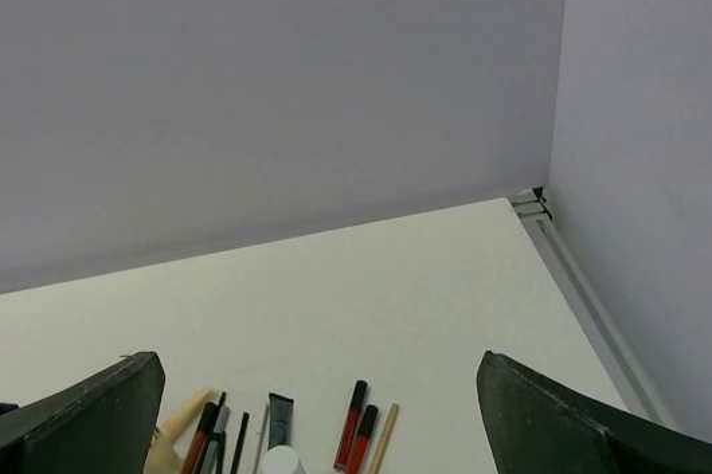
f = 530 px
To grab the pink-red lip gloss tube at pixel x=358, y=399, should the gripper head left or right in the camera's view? Right.
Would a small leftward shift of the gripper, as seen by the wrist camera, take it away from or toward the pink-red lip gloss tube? Away from.
